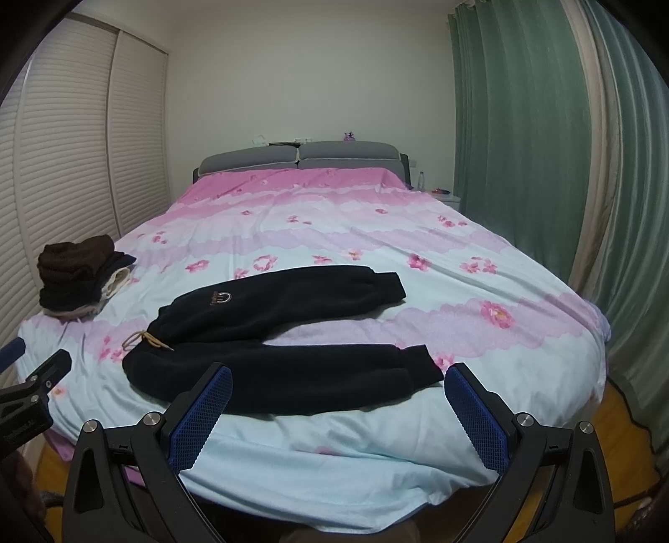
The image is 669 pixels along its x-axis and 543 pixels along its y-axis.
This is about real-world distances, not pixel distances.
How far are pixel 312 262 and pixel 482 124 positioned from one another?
2.102 metres

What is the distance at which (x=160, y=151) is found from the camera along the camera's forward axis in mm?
1832

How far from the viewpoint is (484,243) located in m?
0.700

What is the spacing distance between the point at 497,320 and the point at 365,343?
27.8cm

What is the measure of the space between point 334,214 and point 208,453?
2.824 feet

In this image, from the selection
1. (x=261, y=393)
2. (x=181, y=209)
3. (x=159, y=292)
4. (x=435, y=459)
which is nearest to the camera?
(x=435, y=459)

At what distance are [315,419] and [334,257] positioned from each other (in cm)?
42.4

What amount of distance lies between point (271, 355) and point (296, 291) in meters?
0.162

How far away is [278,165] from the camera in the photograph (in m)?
1.921

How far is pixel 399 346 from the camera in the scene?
415mm

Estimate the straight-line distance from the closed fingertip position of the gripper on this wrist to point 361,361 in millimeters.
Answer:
246

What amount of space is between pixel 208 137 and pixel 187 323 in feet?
7.836

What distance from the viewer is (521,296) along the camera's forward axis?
1.557 ft

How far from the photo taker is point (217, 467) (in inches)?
8.74

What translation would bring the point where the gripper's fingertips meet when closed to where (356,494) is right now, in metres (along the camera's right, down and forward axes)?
(0.020, 0.187, 0.080)

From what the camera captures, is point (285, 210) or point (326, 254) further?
point (285, 210)

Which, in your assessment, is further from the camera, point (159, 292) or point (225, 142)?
point (225, 142)

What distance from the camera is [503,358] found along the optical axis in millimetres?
364

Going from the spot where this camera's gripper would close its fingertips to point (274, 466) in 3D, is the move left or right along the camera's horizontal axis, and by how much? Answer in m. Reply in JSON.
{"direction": "left", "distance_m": 0.073}

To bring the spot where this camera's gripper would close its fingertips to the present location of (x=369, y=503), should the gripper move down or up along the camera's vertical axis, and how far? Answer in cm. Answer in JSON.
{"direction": "down", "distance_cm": 19.5}

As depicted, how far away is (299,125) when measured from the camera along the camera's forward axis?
2050 mm

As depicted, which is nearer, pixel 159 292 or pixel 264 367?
pixel 264 367

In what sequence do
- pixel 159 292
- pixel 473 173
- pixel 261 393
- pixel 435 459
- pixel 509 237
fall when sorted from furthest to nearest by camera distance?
pixel 473 173
pixel 509 237
pixel 159 292
pixel 261 393
pixel 435 459

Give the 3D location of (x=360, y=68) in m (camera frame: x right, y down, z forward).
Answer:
(0.219, -2.098, 1.789)

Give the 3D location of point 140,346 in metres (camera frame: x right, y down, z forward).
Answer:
(-0.365, 0.110, 0.365)

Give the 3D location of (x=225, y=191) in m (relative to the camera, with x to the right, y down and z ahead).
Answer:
(-0.729, -0.628, 1.488)

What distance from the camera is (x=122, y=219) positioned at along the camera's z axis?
1416 millimetres
